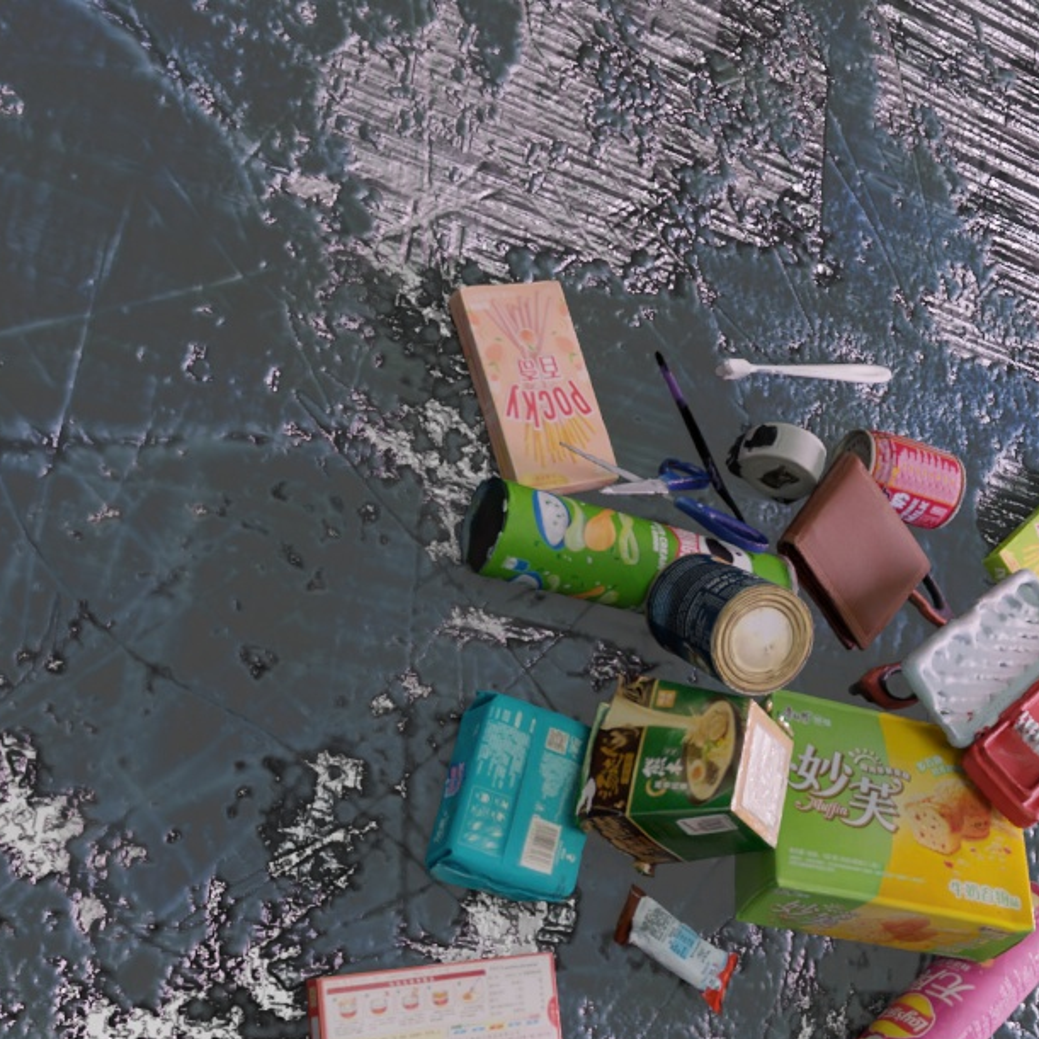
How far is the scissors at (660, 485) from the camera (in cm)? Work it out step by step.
Edges: (572, 452), (760, 533)
Actual size across the line of sight ≈ 14.7 cm
Size in the image = √((760 - 572)² + (533 - 452)²) = 205 px
Focal length ≈ 1560 px
Depth = focal length · actual size / size in the image = 1560 · 14.7 / 205 = 111.9 cm
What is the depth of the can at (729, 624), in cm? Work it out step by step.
Edges: (658, 576), (803, 667)
Actual size across the line of sight ≈ 11.4 cm
Size in the image = √((803 - 658)² + (667 - 576)²) = 171 px
Depth = focal length · actual size / size in the image = 1560 · 11.4 / 171 = 104.0 cm
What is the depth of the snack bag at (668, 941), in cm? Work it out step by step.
Edges: (621, 911), (727, 986)
Actual size across the line of sight ≈ 8.9 cm
Size in the image = √((727 - 621)² + (986 - 911)²) = 130 px
Depth = focal length · actual size / size in the image = 1560 · 8.9 / 130 = 106.8 cm
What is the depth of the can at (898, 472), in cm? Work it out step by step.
Edges: (854, 430), (945, 524)
Actual size across the line of sight ≈ 10.6 cm
Size in the image = √((945 - 854)² + (524 - 430)²) = 131 px
Depth = focal length · actual size / size in the image = 1560 · 10.6 / 131 = 126.2 cm
